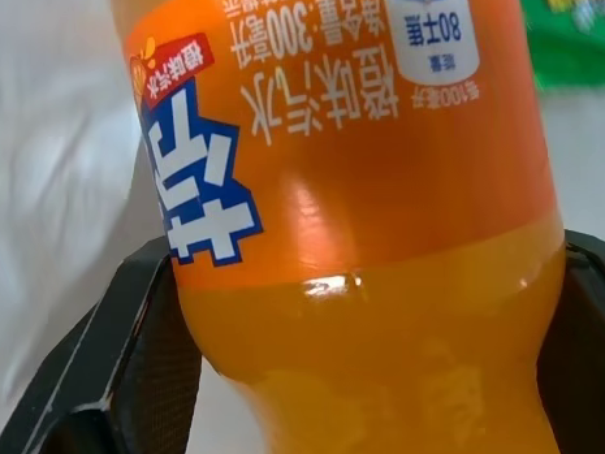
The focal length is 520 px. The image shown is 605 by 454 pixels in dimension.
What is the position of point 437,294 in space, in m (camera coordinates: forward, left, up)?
(0.061, -0.016, -0.008)

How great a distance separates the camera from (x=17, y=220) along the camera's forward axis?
151 millimetres

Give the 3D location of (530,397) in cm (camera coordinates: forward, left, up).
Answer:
(7.3, -3.2, -2.4)

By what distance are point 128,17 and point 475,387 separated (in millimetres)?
68

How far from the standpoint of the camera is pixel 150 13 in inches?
2.60

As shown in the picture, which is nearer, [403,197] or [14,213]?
[403,197]

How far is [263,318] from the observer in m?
0.065

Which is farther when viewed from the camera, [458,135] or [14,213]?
[14,213]

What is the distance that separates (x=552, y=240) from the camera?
69 millimetres

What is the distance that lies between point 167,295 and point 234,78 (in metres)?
0.033

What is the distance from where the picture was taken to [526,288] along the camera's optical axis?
65 millimetres

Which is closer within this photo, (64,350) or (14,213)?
(64,350)

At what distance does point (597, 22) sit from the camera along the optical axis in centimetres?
20.8

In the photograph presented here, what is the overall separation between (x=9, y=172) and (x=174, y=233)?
112mm

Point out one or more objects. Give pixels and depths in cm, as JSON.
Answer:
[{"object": "orange soda bottle", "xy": [344, 186], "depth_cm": 6.0}]

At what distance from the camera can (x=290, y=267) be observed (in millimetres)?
62

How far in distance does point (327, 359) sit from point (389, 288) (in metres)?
0.012

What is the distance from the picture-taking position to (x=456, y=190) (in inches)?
2.39
